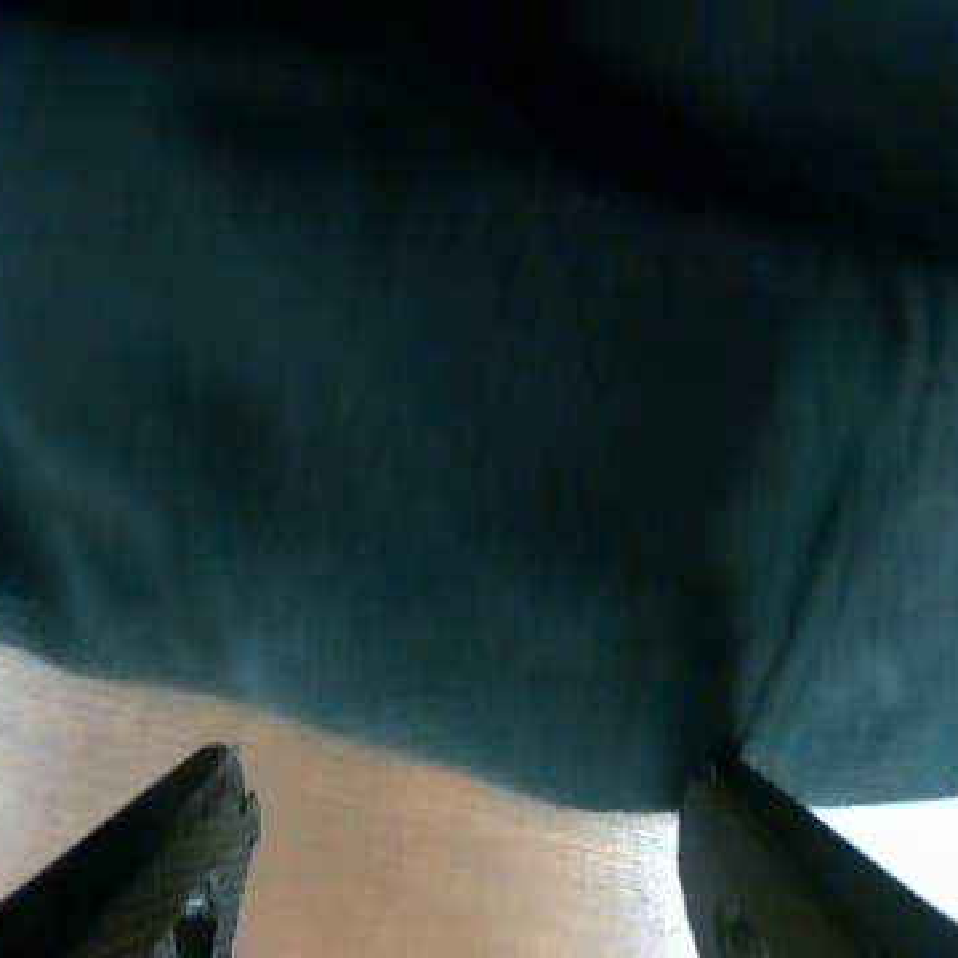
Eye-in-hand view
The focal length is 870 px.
Should the end effector go left or right so it's aligned with the wrinkled cloth near (538, 387)?

Right, that's it.

How far forward must the end effector still travel before its fingertips draw level with the wrinkled cloth near (538, 387) (mm)?

Estimated 39 mm.

wrist cam: the wrinkled cloth near (538, 387) above or below the jaws' center line, how far
Measure in mm.

Jog 34 mm up.

